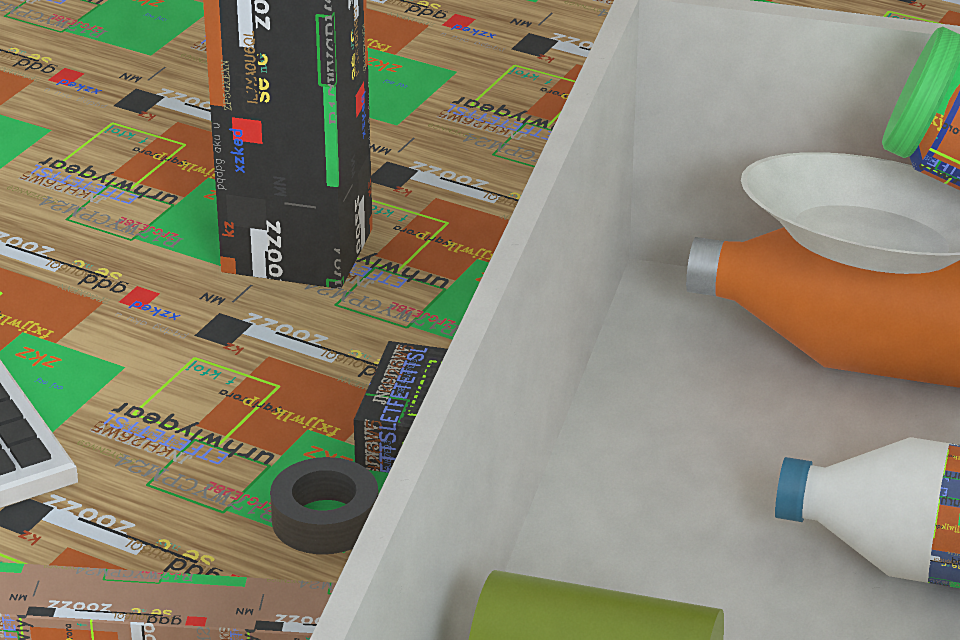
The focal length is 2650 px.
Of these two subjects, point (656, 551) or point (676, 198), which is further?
point (676, 198)

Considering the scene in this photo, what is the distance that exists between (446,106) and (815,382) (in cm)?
35.8

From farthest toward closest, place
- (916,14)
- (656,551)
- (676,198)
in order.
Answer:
(916,14), (676,198), (656,551)

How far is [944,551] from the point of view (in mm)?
1237

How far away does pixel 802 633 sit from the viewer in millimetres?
1247

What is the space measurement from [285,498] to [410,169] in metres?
0.345

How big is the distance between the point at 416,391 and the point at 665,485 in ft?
0.446

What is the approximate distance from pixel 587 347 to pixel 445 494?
305mm

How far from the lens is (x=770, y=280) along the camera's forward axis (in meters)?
1.390

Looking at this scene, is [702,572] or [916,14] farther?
[916,14]

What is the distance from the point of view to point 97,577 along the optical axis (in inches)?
47.84

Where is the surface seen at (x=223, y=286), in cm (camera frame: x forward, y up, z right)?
(149.2, 1.9, -14.5)

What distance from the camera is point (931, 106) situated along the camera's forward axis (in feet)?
4.288

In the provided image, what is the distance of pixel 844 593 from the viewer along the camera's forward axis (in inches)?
50.02

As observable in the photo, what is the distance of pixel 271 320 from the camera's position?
1464mm

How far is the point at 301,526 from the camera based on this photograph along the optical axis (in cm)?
129.1

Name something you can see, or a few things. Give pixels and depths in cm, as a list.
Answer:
- bottle (885, 506): 124.2 cm
- box (393, 402): 134.7 cm

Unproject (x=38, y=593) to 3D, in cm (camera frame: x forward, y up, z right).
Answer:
(120.6, -12.5, -20.1)
